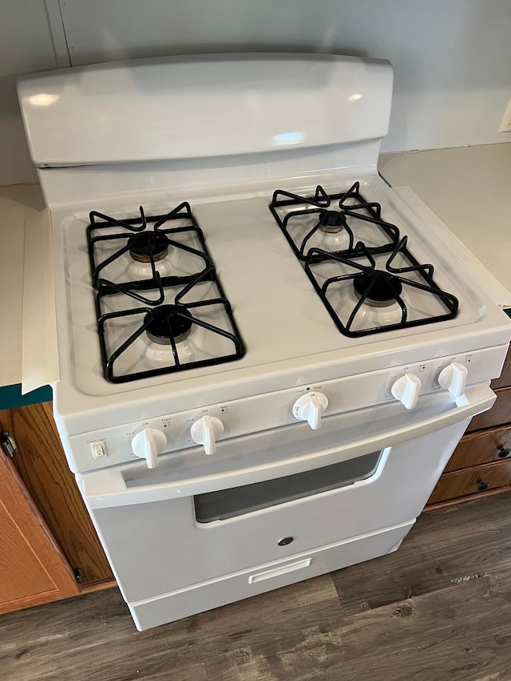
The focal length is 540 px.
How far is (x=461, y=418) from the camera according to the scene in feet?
2.88

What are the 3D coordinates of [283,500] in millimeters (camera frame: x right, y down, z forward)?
(52, 290, 982)

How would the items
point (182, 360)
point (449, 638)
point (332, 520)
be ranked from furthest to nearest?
1. point (449, 638)
2. point (332, 520)
3. point (182, 360)

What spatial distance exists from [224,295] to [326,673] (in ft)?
3.22

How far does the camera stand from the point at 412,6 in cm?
108

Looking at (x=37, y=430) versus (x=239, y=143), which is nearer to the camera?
(x=37, y=430)

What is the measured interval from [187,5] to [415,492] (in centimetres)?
104

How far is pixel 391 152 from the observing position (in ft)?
4.21

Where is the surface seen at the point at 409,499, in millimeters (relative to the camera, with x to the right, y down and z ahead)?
(330, 340, 1155)

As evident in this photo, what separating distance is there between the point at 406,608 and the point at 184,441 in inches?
38.5

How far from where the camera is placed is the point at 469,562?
1.48m

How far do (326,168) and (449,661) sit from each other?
3.89 ft

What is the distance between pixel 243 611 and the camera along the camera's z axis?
1358 millimetres

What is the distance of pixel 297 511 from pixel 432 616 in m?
0.65

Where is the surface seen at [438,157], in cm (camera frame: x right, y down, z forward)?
(43, -43, 128)

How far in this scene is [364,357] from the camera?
738 millimetres

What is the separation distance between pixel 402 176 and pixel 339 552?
87 cm

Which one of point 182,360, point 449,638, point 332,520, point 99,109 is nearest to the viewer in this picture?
point 182,360

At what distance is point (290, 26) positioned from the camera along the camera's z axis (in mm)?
1042

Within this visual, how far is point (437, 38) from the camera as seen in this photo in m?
1.13

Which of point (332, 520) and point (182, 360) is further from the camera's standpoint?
point (332, 520)

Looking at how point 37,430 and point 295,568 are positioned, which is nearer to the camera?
point 37,430

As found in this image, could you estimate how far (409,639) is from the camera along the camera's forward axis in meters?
1.33
